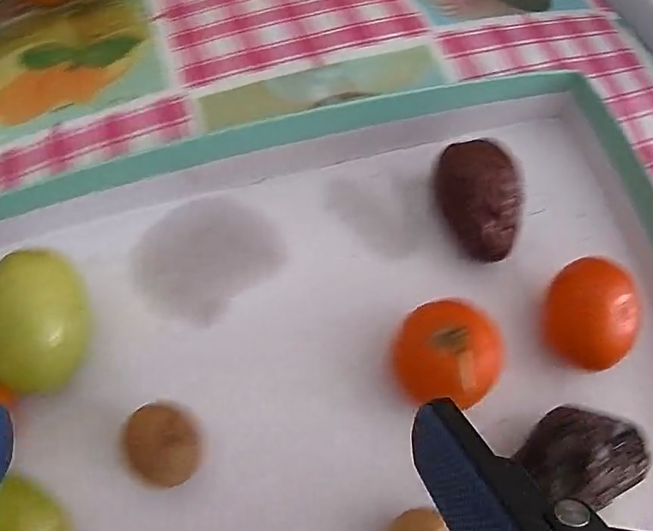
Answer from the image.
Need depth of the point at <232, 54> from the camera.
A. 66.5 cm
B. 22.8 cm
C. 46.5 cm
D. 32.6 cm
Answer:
B. 22.8 cm
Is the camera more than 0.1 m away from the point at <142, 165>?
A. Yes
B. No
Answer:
A. Yes
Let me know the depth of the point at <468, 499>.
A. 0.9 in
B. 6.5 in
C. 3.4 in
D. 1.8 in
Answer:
C. 3.4 in
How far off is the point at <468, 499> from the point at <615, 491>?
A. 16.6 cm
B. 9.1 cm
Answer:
B. 9.1 cm
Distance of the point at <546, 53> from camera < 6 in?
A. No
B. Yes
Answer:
A. No
